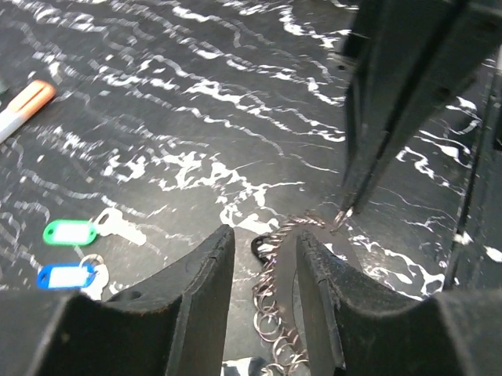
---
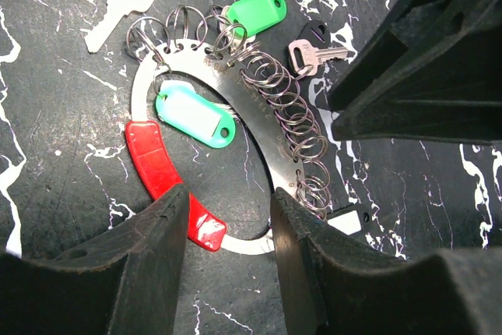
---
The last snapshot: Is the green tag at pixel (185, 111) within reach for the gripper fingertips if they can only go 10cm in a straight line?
Yep.
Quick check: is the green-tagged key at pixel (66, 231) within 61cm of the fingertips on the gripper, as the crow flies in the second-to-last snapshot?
Yep.
